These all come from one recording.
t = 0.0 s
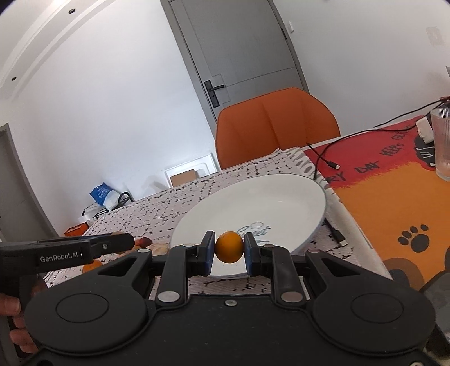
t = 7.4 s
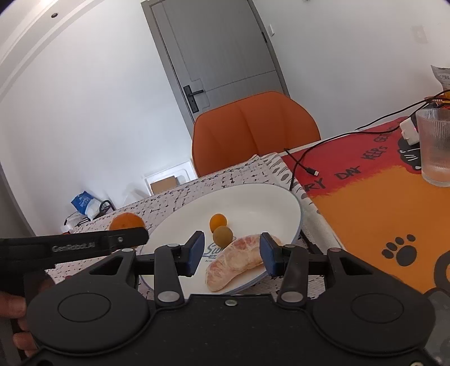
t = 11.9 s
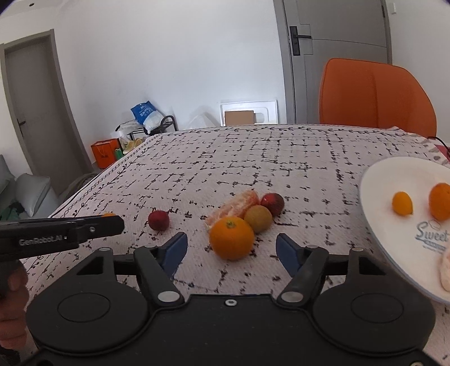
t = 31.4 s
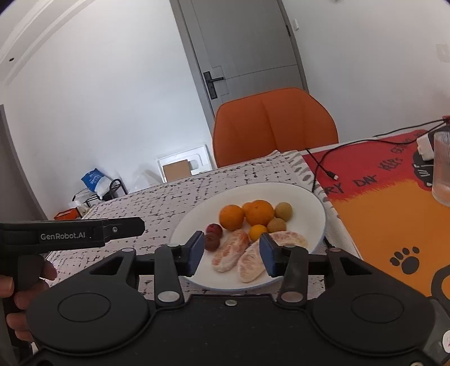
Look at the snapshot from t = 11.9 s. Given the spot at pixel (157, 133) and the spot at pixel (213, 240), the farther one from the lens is the spot at pixel (157, 133).
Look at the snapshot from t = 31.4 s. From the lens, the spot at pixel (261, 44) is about 5 feet away.
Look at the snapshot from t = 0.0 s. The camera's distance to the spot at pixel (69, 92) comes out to 5 feet.
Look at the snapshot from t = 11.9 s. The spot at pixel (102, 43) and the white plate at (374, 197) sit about 8 feet from each other.
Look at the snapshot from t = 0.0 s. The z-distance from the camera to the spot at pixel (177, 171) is 6 feet.
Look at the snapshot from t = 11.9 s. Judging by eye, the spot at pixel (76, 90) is 6 feet from the camera.
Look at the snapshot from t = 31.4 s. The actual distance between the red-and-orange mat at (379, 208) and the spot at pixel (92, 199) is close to 8 feet.
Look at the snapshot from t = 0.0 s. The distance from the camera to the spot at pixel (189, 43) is 5 feet.
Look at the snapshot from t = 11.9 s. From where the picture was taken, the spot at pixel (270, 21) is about 4 feet away.
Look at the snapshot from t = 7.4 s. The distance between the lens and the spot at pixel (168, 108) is 5 feet.
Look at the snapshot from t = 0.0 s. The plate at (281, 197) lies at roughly 1 foot from the camera.
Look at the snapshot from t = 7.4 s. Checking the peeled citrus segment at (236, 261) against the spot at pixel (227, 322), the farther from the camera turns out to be the peeled citrus segment at (236, 261).
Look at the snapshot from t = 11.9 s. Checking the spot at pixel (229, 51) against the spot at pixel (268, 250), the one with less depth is the spot at pixel (268, 250).
